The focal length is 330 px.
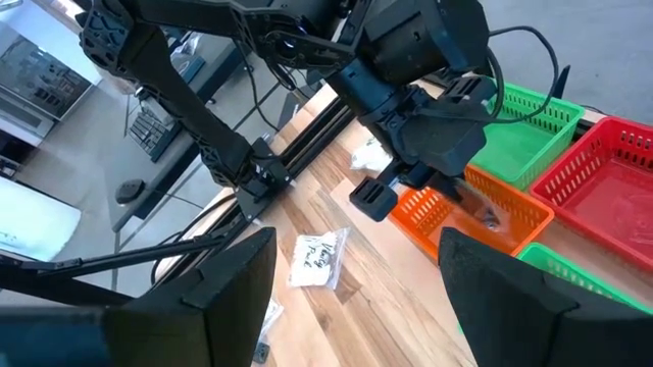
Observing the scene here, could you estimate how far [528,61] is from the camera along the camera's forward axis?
150.1cm

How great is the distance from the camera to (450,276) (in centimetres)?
9.7

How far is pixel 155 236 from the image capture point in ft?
8.513

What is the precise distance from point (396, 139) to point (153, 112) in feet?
3.641

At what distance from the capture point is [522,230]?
0.378 metres

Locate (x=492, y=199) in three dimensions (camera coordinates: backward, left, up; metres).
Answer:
(-0.404, -0.203, -0.018)

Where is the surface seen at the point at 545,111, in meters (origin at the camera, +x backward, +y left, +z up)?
(-0.405, -0.270, 0.090)

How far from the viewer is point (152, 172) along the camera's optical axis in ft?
3.150

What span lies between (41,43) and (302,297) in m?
5.551

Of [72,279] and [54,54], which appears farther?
[54,54]

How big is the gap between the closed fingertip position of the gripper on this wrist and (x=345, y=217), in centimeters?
43.9

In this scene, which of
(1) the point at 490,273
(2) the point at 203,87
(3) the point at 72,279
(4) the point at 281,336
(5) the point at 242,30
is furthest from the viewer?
(2) the point at 203,87

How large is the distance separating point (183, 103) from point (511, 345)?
1.620 feet

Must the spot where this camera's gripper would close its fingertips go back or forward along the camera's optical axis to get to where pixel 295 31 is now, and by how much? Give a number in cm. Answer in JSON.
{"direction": "forward", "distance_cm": 14.0}

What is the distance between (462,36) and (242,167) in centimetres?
48.7

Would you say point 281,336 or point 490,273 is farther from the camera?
point 281,336

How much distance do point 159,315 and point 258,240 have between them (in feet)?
0.156

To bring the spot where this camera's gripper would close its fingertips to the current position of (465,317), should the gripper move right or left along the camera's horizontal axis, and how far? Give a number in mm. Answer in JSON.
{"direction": "right", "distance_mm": 27}

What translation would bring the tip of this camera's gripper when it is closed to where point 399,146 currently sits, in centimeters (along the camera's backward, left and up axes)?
(-19.3, -5.6, 5.4)

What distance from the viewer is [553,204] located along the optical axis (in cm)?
32.7

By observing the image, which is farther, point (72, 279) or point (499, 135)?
point (72, 279)

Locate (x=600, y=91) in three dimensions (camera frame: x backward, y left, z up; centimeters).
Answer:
(-125.4, -104.8, 35.7)

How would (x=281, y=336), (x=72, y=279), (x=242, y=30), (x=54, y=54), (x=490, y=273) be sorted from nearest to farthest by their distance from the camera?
(x=490, y=273)
(x=242, y=30)
(x=281, y=336)
(x=72, y=279)
(x=54, y=54)

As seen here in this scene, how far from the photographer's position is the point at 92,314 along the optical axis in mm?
35

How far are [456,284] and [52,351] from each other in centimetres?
8.9

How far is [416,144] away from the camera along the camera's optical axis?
0.282 m

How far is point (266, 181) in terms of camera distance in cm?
66.5
